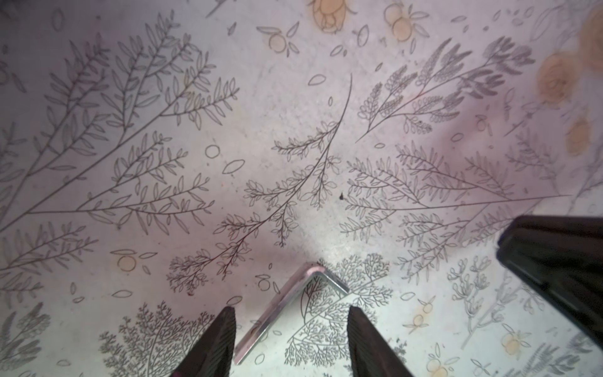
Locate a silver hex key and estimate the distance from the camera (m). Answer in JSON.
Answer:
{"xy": [277, 313], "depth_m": 0.113}

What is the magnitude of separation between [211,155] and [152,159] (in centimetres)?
2.5

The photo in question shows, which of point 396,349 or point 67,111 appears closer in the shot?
point 67,111

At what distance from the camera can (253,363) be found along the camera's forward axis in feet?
0.37

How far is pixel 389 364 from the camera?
0.06 m

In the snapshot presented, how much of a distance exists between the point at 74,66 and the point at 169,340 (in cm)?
12.1

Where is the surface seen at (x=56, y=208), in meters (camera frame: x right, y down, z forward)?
(-0.101, 0.004, 0.090)

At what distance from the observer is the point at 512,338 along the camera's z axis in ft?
0.47

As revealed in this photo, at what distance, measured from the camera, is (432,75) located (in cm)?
11.2

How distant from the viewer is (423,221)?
0.12m

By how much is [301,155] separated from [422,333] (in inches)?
4.98

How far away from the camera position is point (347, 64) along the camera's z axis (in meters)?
0.10

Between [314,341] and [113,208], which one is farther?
[314,341]

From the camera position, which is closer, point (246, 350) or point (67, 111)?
point (67, 111)

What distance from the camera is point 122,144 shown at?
0.09 meters

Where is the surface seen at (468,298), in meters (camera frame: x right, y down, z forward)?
(0.111, 0.060, 0.133)

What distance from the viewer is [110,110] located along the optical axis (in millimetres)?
89

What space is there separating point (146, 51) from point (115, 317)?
11.3 cm
